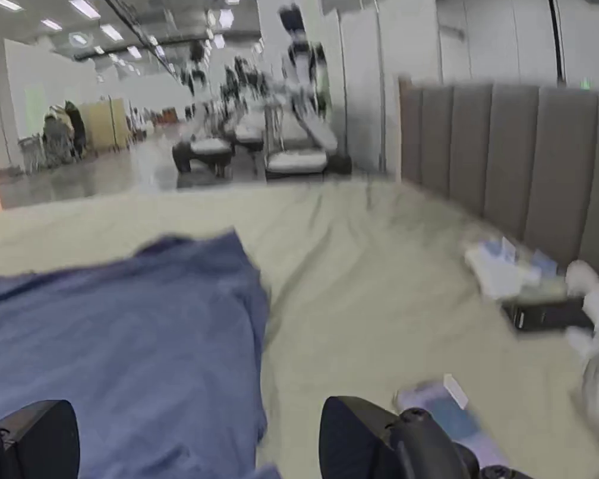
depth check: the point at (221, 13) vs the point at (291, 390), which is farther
the point at (221, 13)
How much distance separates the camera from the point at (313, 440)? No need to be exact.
265 millimeters
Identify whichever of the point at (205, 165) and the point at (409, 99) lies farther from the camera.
the point at (205, 165)
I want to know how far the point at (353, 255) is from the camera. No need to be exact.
622 millimeters
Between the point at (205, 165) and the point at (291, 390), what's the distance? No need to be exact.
3963 millimeters
